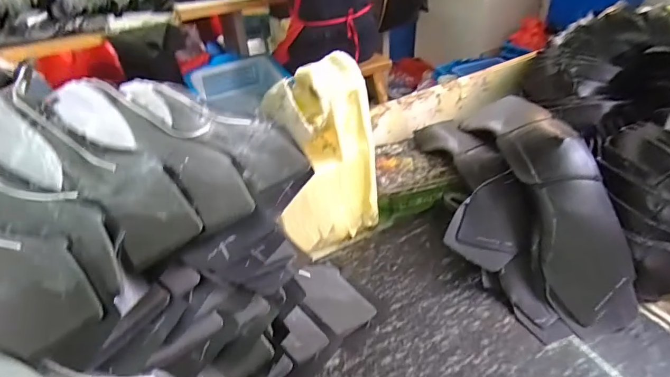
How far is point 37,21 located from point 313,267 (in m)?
1.521

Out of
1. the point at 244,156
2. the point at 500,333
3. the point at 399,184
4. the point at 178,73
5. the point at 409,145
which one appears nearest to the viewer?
the point at 244,156

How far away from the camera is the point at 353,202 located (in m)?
0.470

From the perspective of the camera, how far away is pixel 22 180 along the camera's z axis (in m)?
0.268

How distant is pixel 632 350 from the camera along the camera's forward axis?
354 mm

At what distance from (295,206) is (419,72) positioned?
2181mm

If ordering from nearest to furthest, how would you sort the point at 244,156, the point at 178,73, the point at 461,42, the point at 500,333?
the point at 244,156, the point at 500,333, the point at 178,73, the point at 461,42

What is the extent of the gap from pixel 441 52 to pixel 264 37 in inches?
46.18

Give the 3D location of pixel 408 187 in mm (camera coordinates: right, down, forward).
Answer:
(92, -1, 510)

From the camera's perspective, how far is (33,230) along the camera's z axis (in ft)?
0.868

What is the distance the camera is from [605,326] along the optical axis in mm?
368

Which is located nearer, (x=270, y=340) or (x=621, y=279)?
(x=270, y=340)

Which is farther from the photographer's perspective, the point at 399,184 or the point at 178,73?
the point at 178,73

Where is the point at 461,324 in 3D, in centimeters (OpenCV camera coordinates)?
(11.7, 12.7, 38.1)

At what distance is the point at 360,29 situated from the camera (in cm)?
156.0

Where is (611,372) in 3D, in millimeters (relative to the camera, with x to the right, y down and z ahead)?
(229, 153, 340)

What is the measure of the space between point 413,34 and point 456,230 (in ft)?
7.724

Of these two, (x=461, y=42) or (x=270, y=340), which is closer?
(x=270, y=340)

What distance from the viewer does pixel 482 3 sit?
2.200 metres

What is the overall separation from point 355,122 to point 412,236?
15.1cm

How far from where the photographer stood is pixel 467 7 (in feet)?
7.263

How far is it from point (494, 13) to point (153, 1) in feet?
5.808

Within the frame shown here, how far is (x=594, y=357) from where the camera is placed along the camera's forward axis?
35.0cm
